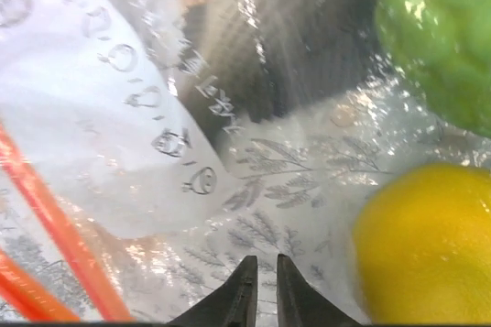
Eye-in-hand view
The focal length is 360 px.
If y coordinates were measured upward from the bottom edge of the photo, which of the green fruit seen at (x=480, y=56) or the yellow fruit seen at (x=459, y=246) would have the larger y? Answer in JSON. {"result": "the green fruit"}
Suppose two grippers wait at opposite side edges of the image. Which one, right or left, has the shorter reach to the yellow fruit seen at (x=459, y=246)? Answer in JSON. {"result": "right"}
Sweeping upward from the bottom border of the picture, would the green fruit seen at (x=480, y=56) be reached after the yellow fruit seen at (x=459, y=246)? Answer in JSON. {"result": "yes"}
Which side should I shove the green fruit seen at (x=480, y=56) from, right or left, so it slides out of the frame across the closer side edge? Answer in JSON. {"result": "left"}
